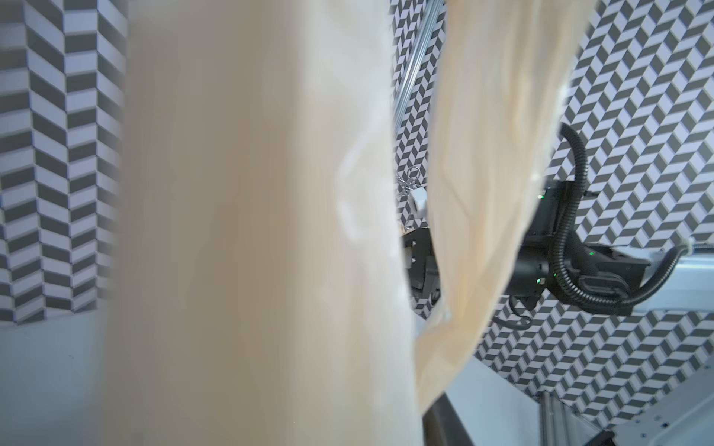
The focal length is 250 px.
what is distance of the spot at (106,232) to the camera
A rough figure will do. Estimated at 38 centimetres.
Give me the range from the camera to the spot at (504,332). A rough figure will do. The spot at (504,332) sits about 67 centimetres away.
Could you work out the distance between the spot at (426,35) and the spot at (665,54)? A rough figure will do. It comes to 52 centimetres.
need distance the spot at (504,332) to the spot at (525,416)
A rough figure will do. Close to 19 centimetres.
